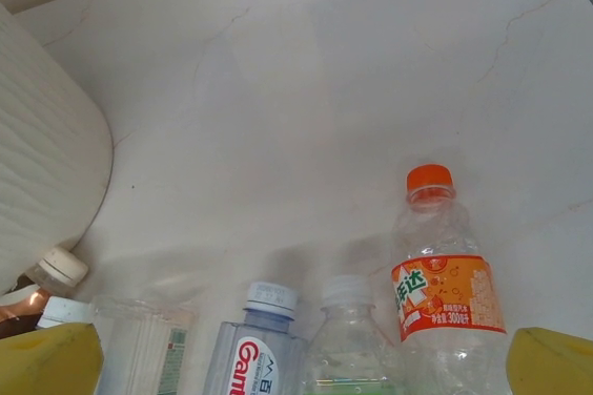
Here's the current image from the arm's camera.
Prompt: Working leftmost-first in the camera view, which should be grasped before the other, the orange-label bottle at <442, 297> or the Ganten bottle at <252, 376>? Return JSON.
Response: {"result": "the Ganten bottle"}

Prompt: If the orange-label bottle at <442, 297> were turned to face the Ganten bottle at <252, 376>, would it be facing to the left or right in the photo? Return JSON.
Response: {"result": "left"}

